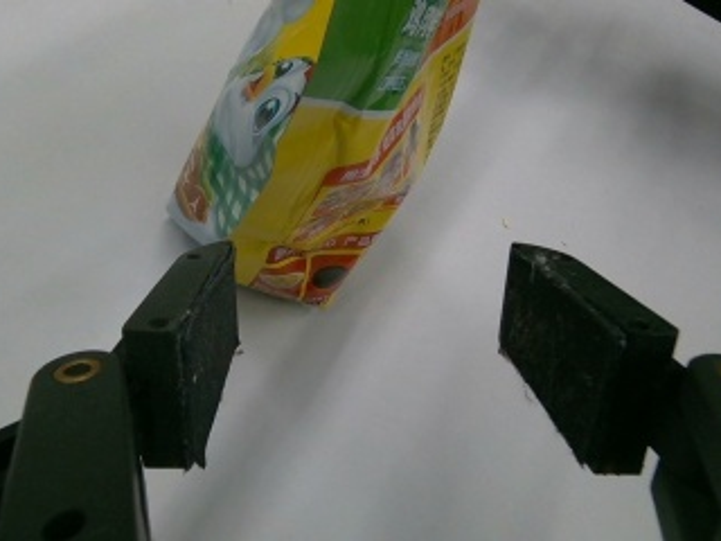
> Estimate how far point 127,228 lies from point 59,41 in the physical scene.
10.7 cm
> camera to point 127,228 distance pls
18.2 cm
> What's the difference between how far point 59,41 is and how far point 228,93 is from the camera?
7.7 cm
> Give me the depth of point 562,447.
20.1 cm
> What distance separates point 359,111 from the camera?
8.7 cm
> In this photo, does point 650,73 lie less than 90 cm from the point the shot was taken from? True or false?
true
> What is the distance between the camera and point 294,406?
17.1 cm
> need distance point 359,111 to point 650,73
37.2 cm
